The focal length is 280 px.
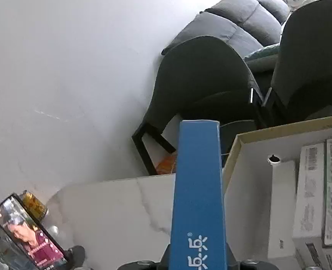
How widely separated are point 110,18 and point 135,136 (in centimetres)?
54.9

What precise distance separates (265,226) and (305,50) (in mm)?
725

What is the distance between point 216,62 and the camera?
1101 mm

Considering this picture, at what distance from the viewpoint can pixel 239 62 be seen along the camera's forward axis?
40.36 inches

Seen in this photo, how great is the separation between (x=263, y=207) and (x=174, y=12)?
1481 mm

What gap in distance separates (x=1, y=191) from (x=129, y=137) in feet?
1.887

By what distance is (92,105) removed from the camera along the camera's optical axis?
1.074 m

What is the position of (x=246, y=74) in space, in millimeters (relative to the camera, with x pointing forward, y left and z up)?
(1007, -284, 229)

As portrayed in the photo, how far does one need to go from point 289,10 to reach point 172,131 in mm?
1878

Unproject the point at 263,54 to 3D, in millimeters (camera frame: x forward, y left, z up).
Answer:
(1113, -390, 347)

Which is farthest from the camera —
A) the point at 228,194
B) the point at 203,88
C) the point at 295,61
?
the point at 203,88

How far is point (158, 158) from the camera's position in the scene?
126.9 centimetres

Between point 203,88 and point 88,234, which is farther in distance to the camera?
point 203,88

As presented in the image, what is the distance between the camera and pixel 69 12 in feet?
3.403

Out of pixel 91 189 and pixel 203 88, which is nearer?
pixel 91 189

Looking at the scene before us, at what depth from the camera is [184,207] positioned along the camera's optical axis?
10.6 centimetres

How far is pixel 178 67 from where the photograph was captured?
118.5 centimetres

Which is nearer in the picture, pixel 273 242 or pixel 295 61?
pixel 273 242

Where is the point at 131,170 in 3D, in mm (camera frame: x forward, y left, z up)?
(1168, 144, -141)

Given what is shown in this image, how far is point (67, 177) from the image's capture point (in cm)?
94.1

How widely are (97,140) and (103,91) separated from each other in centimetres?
20.3

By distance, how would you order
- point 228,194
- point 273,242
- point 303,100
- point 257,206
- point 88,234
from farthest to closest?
point 303,100 → point 88,234 → point 257,206 → point 228,194 → point 273,242

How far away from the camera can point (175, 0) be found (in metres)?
1.618
